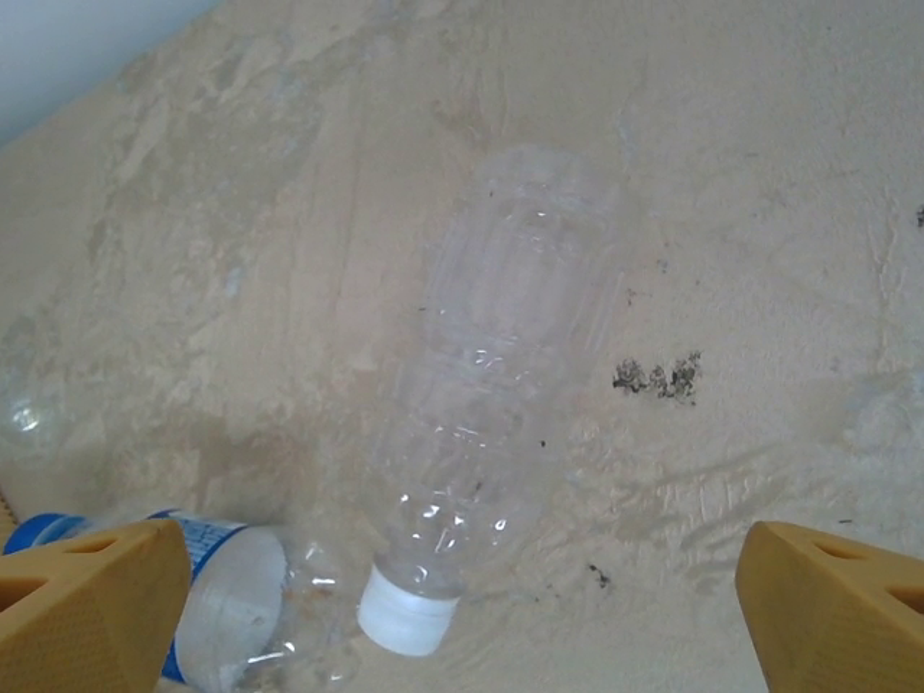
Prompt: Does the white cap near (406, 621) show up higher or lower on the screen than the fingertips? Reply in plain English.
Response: The white cap near (406, 621) is lower in the picture.

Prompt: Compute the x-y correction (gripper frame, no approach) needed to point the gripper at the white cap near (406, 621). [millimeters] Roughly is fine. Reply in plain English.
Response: It's 18 millimeters left and 86 millimeters down in the gripper's frame.

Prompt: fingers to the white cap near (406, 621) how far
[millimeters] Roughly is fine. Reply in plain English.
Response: About 101 millimeters from the white cap near (406, 621).

